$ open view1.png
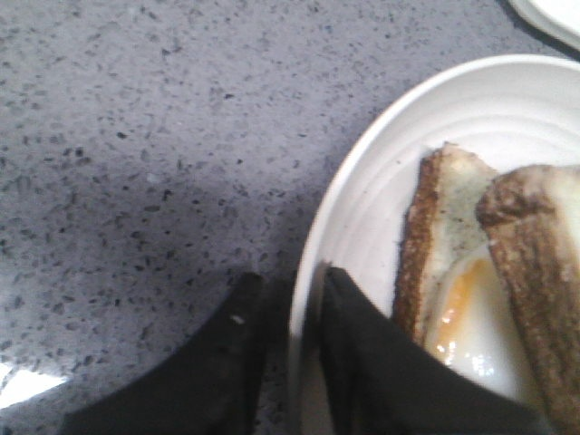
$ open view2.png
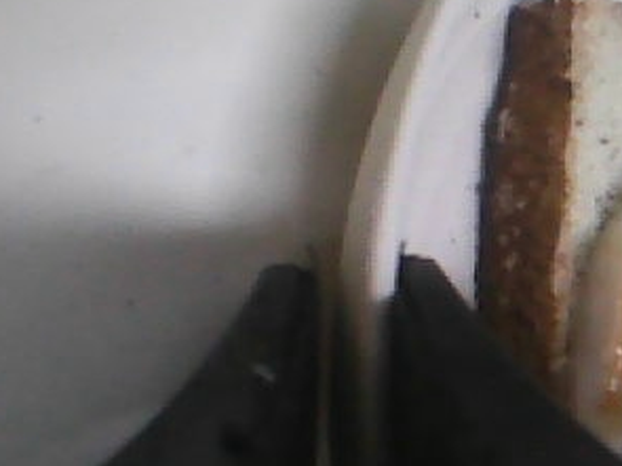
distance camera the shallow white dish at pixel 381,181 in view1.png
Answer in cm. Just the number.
14.0
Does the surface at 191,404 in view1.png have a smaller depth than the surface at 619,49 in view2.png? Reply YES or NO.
YES
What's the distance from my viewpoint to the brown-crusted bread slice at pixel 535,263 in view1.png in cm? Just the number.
10.2
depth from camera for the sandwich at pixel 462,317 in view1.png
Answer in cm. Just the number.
11.7
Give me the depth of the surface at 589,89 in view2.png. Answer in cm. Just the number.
15.4
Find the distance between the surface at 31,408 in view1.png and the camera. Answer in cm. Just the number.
10.5
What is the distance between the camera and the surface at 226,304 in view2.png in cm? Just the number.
13.3
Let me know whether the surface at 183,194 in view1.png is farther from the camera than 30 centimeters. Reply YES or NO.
NO
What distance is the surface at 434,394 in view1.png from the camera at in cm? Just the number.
6.6
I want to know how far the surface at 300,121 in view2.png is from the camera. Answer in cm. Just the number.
14.2
